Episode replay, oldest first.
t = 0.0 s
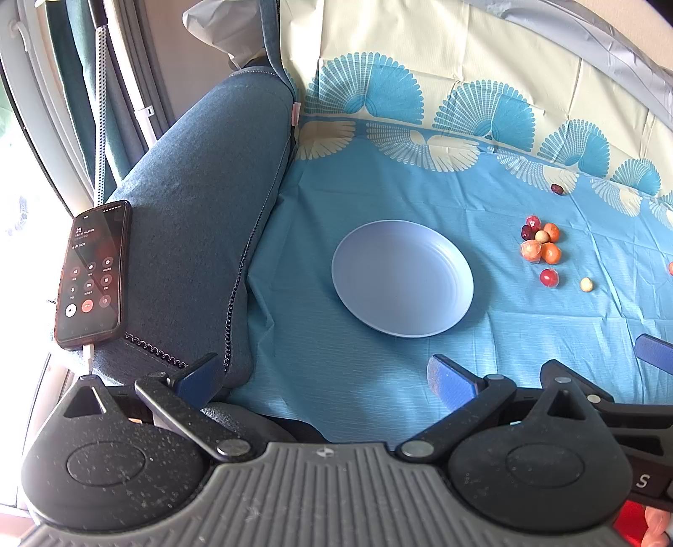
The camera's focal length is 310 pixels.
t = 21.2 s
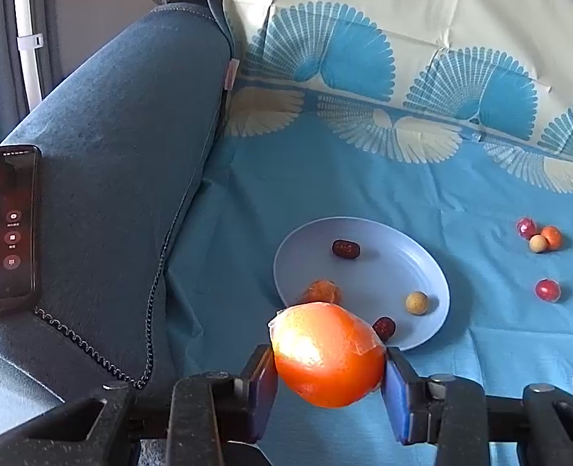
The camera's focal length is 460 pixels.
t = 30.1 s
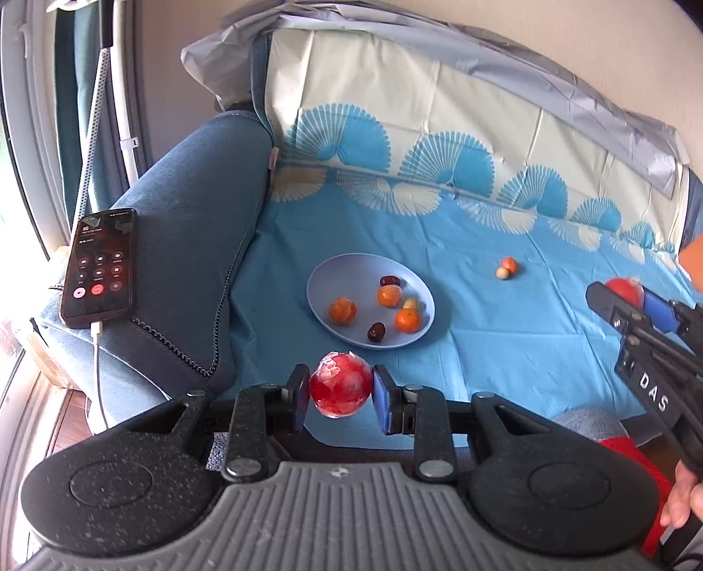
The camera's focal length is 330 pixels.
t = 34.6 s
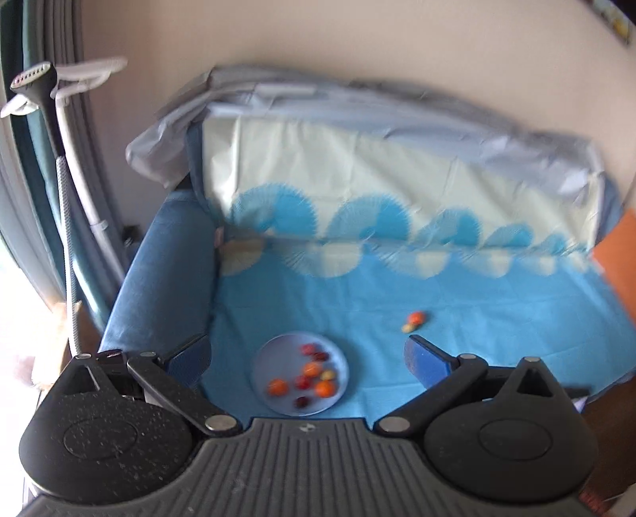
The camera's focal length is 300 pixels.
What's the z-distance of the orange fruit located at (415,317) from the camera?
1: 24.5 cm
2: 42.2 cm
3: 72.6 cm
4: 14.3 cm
3
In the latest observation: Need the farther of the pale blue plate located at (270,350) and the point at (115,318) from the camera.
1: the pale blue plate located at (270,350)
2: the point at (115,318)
1
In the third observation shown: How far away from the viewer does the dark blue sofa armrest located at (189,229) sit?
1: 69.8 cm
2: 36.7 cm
2
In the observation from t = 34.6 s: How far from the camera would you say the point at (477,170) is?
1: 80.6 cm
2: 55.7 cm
1
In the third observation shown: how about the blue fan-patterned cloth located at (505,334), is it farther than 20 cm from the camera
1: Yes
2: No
1
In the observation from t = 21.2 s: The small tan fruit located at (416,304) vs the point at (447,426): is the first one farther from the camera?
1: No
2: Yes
2
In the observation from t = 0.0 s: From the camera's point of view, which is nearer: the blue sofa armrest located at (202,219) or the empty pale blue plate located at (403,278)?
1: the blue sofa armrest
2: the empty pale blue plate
1
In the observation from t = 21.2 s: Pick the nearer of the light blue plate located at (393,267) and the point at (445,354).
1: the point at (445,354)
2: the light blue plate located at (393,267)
1
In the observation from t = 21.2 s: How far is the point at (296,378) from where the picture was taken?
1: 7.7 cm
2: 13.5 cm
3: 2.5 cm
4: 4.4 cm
2
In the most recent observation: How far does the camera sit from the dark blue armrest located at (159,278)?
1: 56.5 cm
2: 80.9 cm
1
